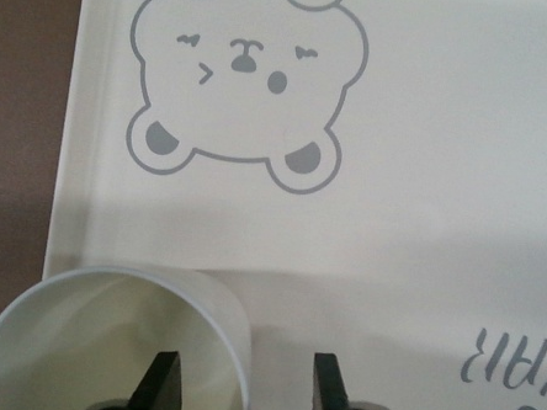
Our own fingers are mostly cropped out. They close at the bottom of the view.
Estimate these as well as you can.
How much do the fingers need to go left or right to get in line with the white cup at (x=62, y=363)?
6.2 centimeters to the left.
